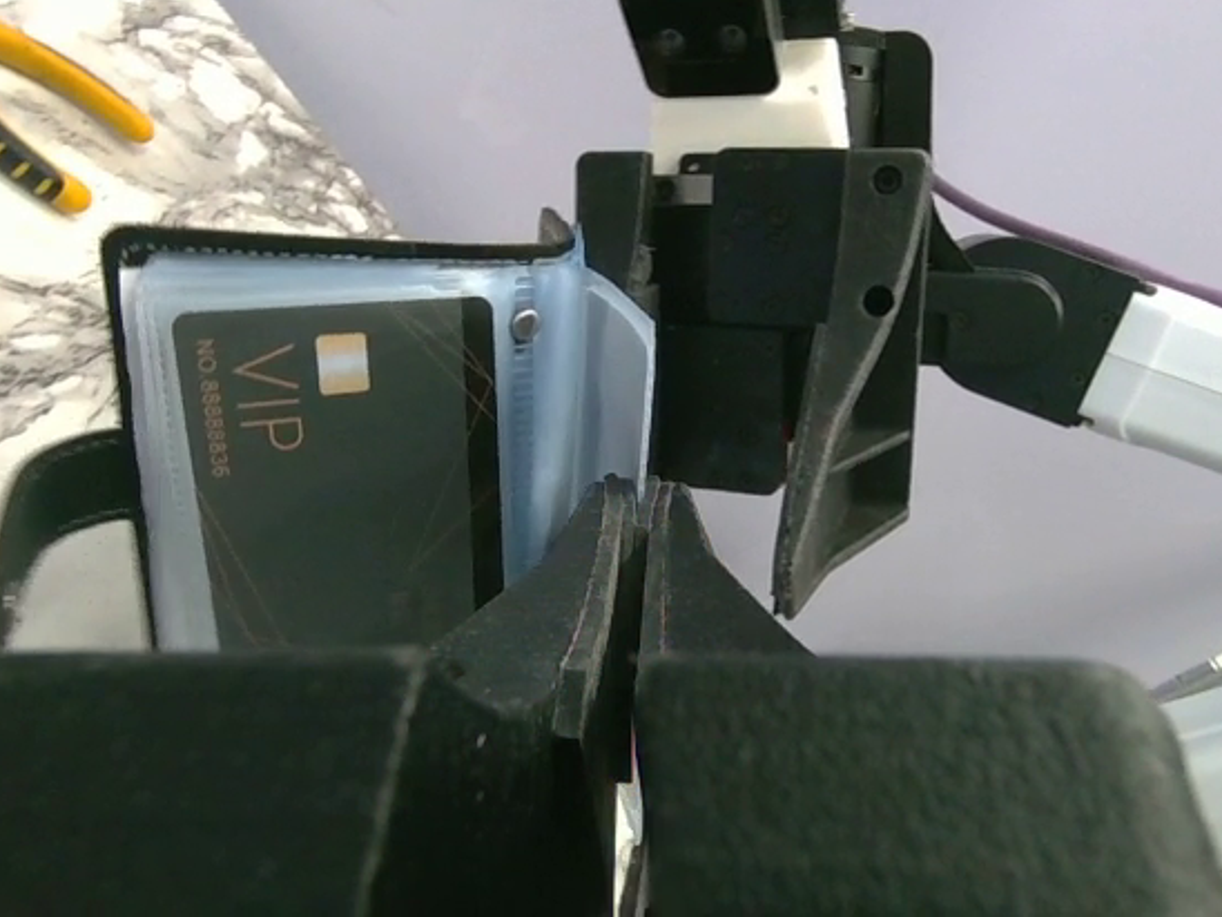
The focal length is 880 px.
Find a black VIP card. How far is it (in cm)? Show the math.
Location: (342, 425)
Edges: (198, 483), (496, 468)
Size in the image = sqrt((496 - 198)^2 + (483 - 468)^2) = 298 px
True size ≈ 5.7 cm
Depth = focal length * true size / size in the image = 880 * 5.7 / 298 = 16.8 cm
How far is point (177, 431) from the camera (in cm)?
16.3
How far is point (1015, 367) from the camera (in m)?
0.298
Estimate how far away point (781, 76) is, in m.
0.251
